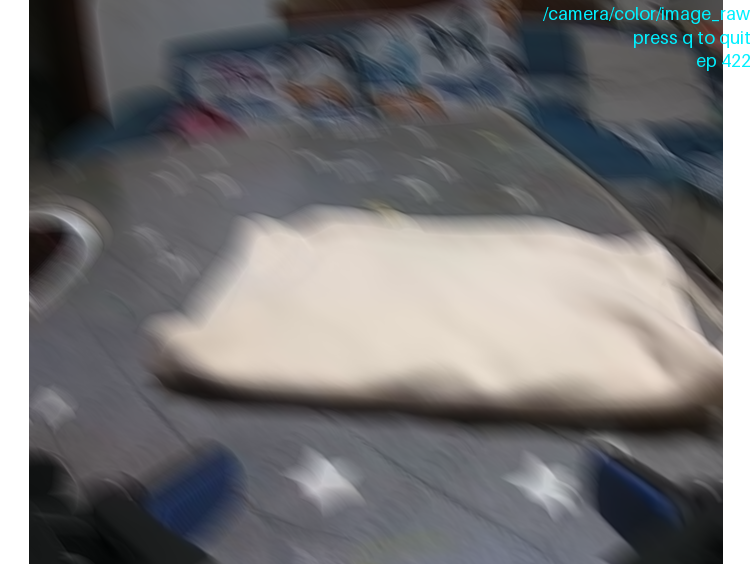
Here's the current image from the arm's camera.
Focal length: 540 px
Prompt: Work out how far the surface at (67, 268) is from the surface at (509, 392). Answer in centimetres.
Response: about 35.8 centimeters

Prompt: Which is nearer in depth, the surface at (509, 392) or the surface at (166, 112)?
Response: the surface at (509, 392)

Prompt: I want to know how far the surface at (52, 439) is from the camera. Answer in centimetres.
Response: about 23.1 centimeters

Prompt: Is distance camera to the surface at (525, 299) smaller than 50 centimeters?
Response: yes

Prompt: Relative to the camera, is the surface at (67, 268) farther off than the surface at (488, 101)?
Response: no

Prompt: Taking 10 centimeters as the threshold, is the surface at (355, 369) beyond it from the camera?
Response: yes

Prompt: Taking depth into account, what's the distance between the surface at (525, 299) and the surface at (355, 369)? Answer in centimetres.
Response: about 9.3 centimeters

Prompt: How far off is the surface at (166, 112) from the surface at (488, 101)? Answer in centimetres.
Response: about 111.6 centimeters

